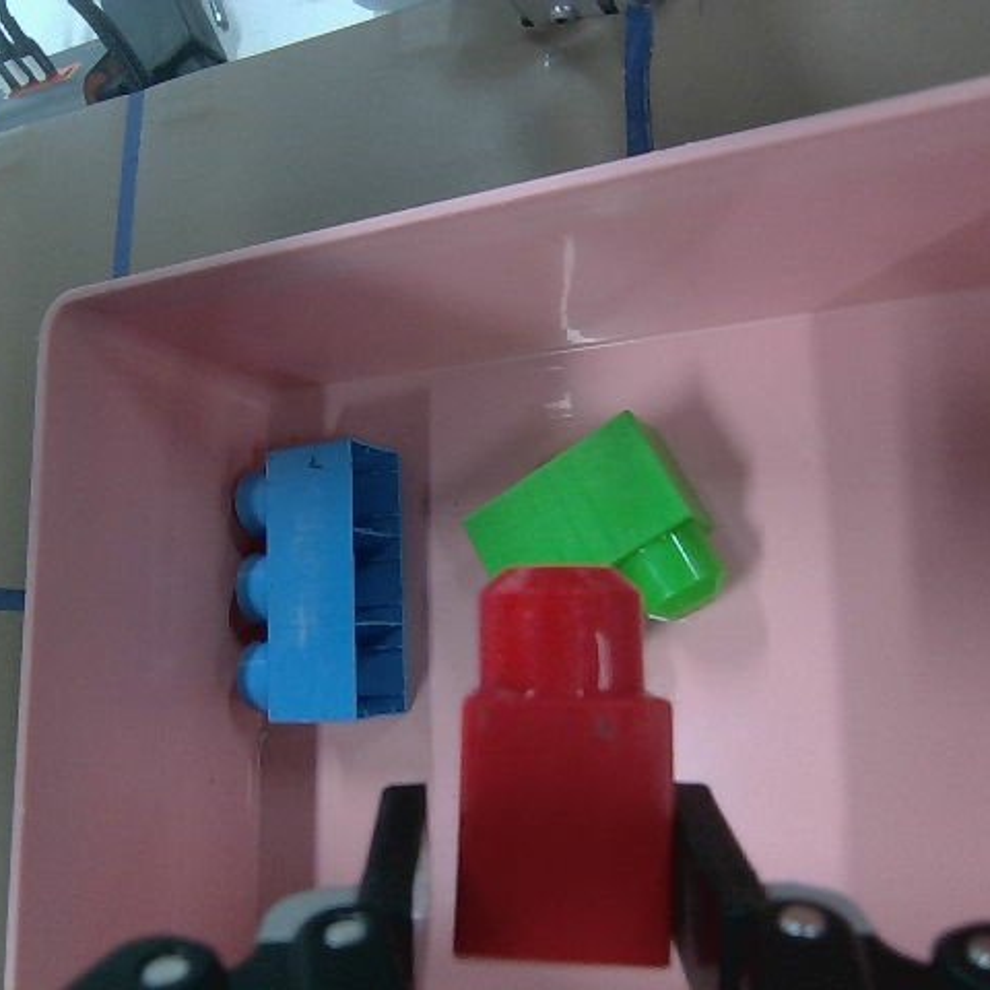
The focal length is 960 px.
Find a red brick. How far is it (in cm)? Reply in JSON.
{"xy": [562, 762], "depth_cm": 14.0}
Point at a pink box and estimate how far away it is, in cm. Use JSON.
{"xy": [801, 227], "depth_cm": 24.3}
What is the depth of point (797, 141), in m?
0.205
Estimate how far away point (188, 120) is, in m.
0.436
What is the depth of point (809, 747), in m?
0.284
